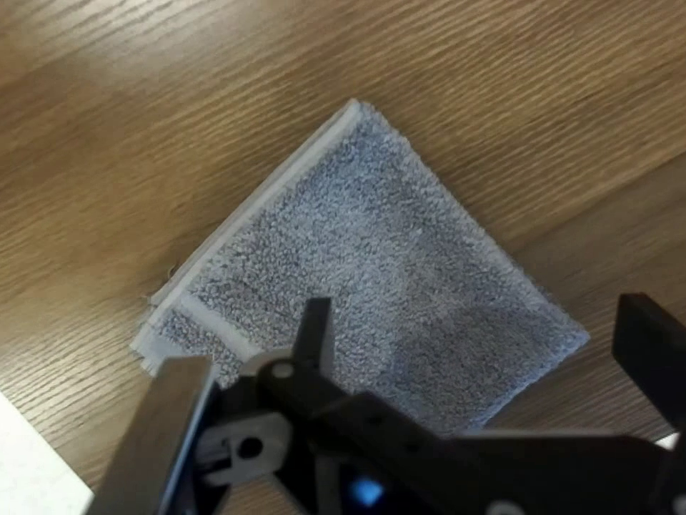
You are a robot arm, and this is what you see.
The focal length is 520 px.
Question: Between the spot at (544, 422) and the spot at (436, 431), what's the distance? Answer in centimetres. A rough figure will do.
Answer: 7 cm

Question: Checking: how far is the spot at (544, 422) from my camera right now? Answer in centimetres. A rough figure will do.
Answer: 29 cm

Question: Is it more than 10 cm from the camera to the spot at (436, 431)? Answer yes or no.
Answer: yes

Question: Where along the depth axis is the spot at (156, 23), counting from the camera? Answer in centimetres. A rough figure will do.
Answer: 24 cm

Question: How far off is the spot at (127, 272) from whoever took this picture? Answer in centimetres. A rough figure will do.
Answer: 27 cm

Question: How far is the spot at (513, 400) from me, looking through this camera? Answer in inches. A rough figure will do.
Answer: 11 in

